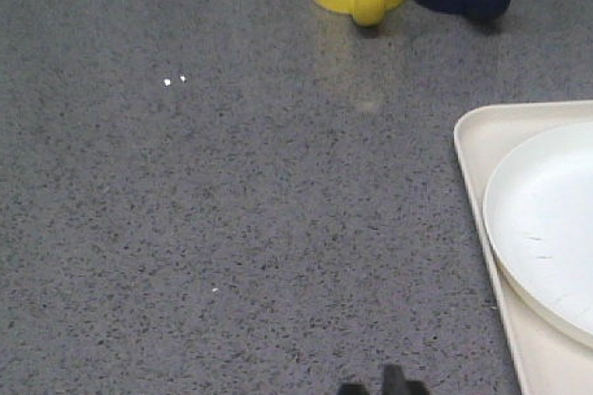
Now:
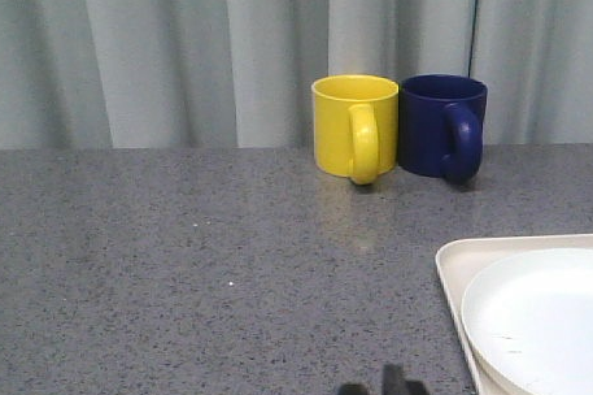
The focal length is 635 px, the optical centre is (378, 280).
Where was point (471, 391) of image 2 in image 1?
[492, 306]
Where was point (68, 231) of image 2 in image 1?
[18, 91]
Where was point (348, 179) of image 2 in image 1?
[349, 18]
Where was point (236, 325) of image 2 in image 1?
[220, 219]
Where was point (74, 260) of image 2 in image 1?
[28, 130]
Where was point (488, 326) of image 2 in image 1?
[513, 222]
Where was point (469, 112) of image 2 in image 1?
out of view
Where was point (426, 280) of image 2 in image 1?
[441, 159]
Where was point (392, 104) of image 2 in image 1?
out of view
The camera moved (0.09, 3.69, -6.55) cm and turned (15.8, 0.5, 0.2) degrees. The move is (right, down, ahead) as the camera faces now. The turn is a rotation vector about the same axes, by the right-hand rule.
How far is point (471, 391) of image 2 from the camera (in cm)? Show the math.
Match in image 1: (492, 306)
Lens distortion: small
With the camera's turn undone = (492, 306) rotated by (-15.8, -0.5, -0.2) degrees = (492, 487)
Shift in y = 487 - 391 = 96 px
Pixels from centre = 487 - 280 = 207 px
Depth = (focal length · move down - pixels from centre · move ahead) / shift = (635 · 3.69 - 207 · (-6.55)) / 96 = (2343.15 - (-1355.85)) / 96 = 3699 / 96 = 38.5 cm
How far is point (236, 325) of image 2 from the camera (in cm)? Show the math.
Match in image 1: (220, 219)
Lens distortion: small
With the camera's turn undone = (220, 219) rotated by (-15.8, -0.5, -0.2) degrees = (212, 396)
Shift in y = 396 - 325 = 71 px
Pixels from centre = 396 - 280 = 116 px
Depth = (focal length · move down - pixels from centre · move ahead) / shift = (635 · 3.69 - 116 · (-6.55)) / 71 = (2343.15 - (-759.8)) / 71 = 3102.95 / 71 = 43.7 cm
